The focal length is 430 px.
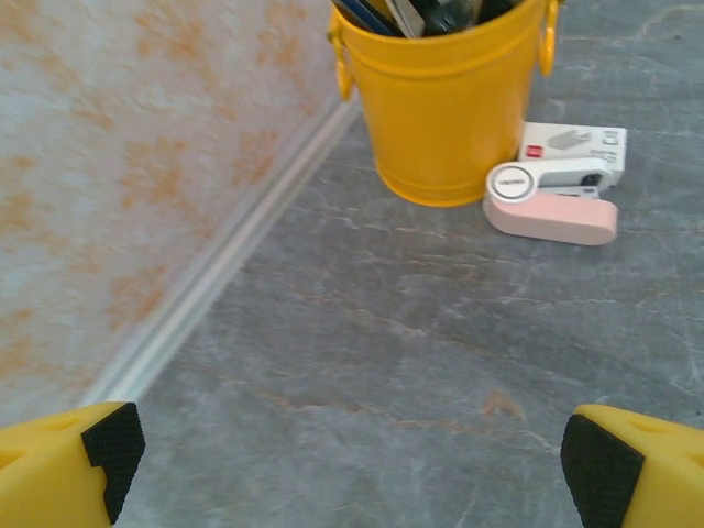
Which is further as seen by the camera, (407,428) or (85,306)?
(85,306)

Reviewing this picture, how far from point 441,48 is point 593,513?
6.23 inches

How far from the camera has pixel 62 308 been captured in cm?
27.0

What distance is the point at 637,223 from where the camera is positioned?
233 mm

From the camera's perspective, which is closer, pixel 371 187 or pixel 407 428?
pixel 407 428

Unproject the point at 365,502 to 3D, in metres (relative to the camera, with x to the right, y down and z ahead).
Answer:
(0.009, 0.111, 0.201)

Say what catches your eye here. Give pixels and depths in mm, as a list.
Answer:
- pink-and-white stapler (551, 205): 223 mm

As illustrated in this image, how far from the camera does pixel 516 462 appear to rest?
19.5 centimetres

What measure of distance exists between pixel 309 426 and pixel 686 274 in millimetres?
206

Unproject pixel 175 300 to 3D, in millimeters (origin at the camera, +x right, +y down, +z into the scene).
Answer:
(-127, 26, 319)

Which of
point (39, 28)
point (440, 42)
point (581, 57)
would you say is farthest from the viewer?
point (581, 57)

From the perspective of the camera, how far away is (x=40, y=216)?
0.236m

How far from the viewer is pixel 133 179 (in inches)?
10.81

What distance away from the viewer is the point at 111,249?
28.3 centimetres

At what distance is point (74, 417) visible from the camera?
0.082 m

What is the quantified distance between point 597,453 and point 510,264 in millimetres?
167

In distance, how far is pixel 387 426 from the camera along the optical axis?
21.4cm

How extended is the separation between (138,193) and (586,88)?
30.2 cm
